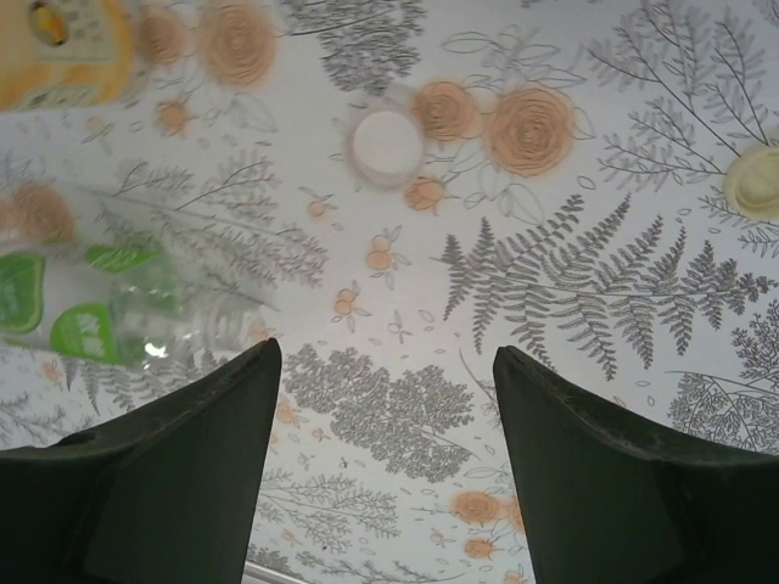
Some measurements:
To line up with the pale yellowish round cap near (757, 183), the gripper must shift right.
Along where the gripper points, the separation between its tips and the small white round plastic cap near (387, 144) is 5 in.
